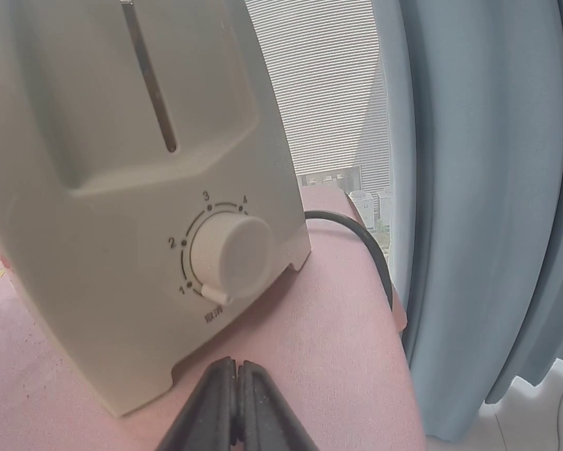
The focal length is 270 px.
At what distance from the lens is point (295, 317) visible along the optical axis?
4.54 inches

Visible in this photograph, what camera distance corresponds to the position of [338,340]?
0.101m

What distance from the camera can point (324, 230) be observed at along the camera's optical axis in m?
0.178

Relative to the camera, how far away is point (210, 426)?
0.059m

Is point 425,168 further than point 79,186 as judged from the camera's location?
Yes

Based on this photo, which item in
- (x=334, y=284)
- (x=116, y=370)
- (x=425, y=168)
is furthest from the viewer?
(x=425, y=168)

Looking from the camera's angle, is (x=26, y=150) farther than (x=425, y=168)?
No

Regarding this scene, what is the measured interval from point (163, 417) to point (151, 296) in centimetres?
4.6

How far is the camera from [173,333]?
0.083 meters

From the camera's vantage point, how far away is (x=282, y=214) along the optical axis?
12.2cm

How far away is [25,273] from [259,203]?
0.083 m

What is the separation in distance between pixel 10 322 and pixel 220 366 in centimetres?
18.2

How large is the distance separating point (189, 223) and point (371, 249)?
106 millimetres

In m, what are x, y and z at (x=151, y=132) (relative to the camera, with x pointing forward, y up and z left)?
(0.077, 0.030, 0.040)

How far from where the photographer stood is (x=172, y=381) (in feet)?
0.283

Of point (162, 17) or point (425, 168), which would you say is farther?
point (425, 168)

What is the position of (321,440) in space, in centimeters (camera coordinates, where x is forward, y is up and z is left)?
(6.7, -6.3, -1.4)

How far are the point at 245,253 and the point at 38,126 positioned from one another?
70mm

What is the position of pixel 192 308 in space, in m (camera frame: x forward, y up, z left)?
(0.087, -0.029, 0.030)

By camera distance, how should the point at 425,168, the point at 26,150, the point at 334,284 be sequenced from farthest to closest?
the point at 425,168 > the point at 334,284 > the point at 26,150

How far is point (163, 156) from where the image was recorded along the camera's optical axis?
0.081 meters

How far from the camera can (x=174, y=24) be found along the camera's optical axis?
0.076m

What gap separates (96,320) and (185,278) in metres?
0.031
